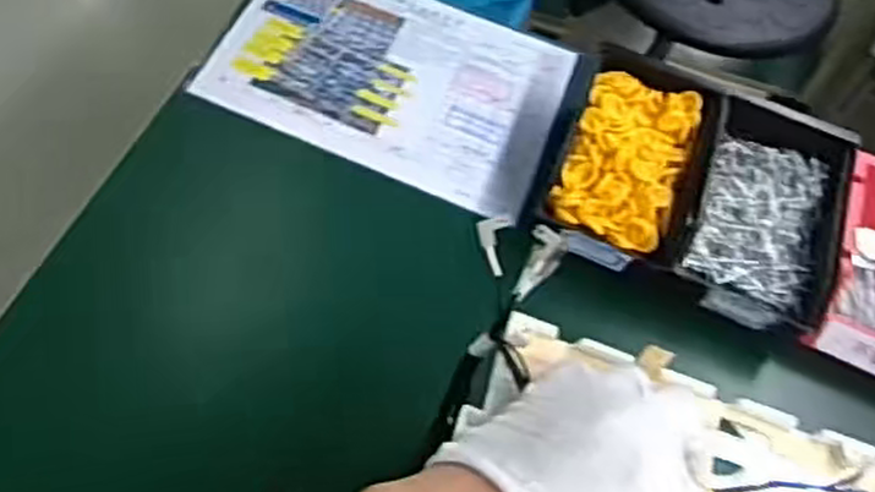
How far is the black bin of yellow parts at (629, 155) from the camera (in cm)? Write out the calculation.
Opposite edges: (668, 64), (600, 242)
Actual size: about 15.2 cm
Apparent size = sqrt((668 - 600)^2 + (242 - 64)^2) = 191 px
Focal length: about 880 px
Depth = focal length * actual size / apparent size = 880 * 15.2 / 191 = 70.0 cm
